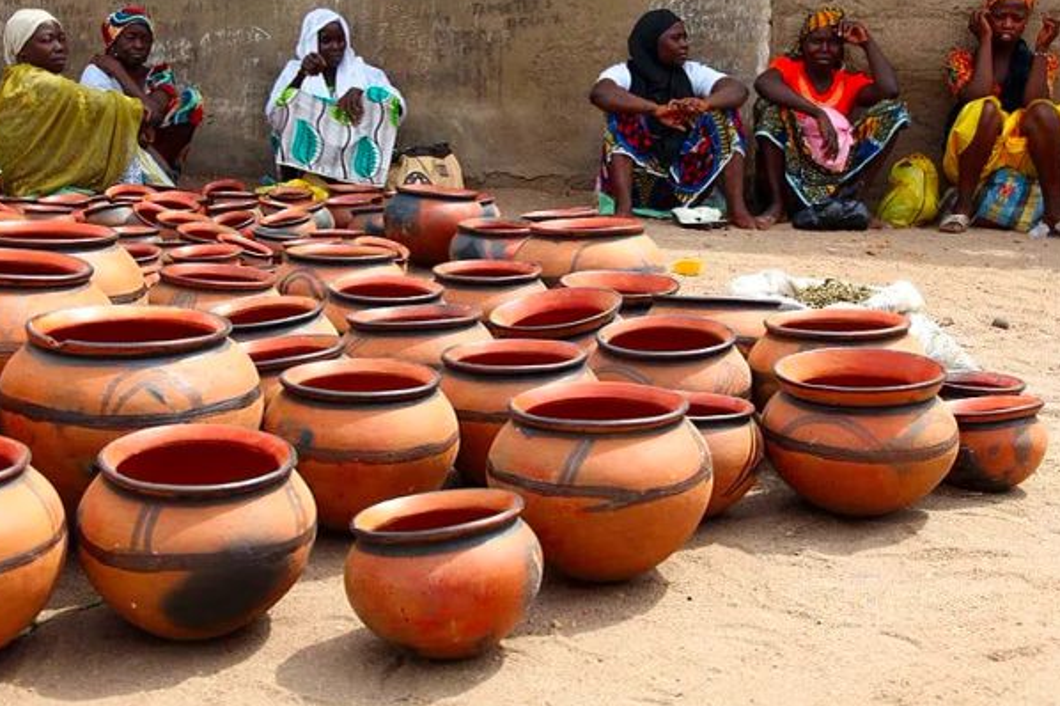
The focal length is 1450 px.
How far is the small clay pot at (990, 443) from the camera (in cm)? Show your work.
Opposite edges: (959, 442), (1048, 442)
True size ≈ 25.8 cm
Apparent size = 1048 - 959 = 89 px
Depth = focal length × true size / apparent size = 1450 × 25.8 / 89 = 420.3 cm
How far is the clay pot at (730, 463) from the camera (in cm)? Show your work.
Opposite edges: (692, 391), (716, 517)
True size ≈ 33.8 cm
Apparent size = √((716 - 692)² + (517 - 391)²) = 128 px
Depth = focal length × true size / apparent size = 1450 × 33.8 / 128 = 382.9 cm
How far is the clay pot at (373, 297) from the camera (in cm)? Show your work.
Opposite edges: (330, 319), (440, 286)
True size ≈ 37.0 cm
Apparent size = √((440 - 330)² + (319 - 286)²) = 115 px
Depth = focal length × true size / apparent size = 1450 × 37.0 / 115 = 466.5 cm
